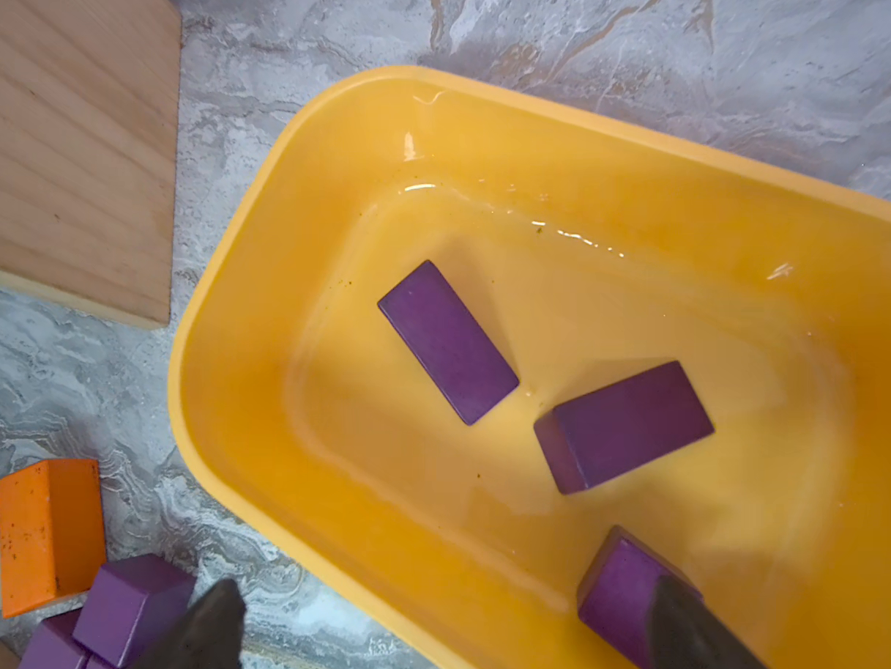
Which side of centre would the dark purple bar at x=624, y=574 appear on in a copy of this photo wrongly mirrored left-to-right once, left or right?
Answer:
Left
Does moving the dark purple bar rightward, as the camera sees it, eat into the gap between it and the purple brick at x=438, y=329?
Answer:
No
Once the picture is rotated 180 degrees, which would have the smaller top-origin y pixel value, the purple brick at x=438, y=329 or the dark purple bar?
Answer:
The dark purple bar
